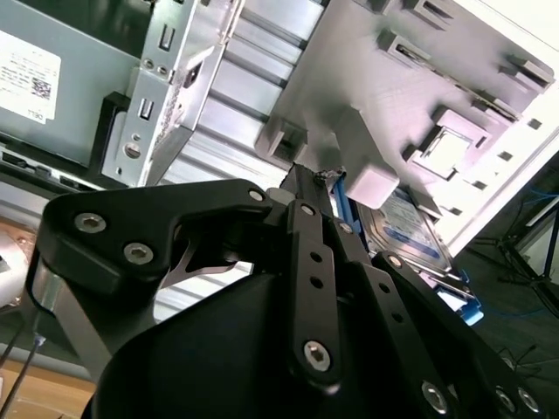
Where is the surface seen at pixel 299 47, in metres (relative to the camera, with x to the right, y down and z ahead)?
(0.019, -0.148, 0.319)

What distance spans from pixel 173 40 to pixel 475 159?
328 millimetres

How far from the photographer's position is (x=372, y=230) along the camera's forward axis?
0.268m

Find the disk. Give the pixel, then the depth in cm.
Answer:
(410, 229), 30.5 cm

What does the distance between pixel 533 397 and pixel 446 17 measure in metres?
0.293

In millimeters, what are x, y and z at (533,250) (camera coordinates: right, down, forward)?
(955, 163, 1282)

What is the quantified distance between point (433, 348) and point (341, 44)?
28.5 centimetres

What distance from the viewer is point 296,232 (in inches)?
4.03

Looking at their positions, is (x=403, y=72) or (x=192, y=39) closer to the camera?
(x=192, y=39)

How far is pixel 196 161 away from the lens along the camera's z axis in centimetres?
38.4

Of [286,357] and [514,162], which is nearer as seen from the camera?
[286,357]

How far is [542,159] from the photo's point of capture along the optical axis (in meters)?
0.368

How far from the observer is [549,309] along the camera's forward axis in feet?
3.476

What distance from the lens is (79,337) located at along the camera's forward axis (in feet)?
0.231

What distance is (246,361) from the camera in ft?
0.210

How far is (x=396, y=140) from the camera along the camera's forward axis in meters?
0.356

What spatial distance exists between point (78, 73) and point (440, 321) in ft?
0.674

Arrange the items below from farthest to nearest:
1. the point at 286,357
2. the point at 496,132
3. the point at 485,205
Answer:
the point at 485,205
the point at 496,132
the point at 286,357
